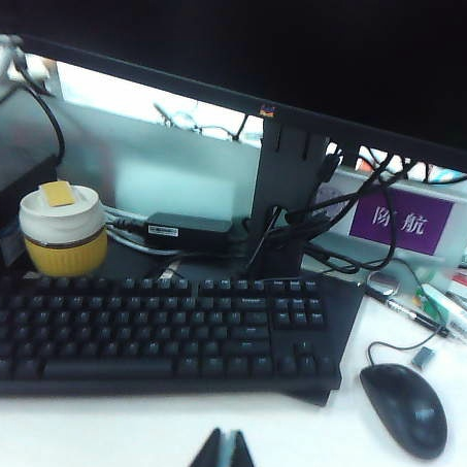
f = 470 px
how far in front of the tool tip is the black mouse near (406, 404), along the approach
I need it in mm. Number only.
265
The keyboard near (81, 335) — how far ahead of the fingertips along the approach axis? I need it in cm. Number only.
29.9
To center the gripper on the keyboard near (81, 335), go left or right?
left
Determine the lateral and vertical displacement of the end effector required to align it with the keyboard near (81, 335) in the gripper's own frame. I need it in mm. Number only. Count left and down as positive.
[182, 221]
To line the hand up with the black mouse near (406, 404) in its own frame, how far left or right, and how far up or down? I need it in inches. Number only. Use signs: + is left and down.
[-5.4, 10.9]
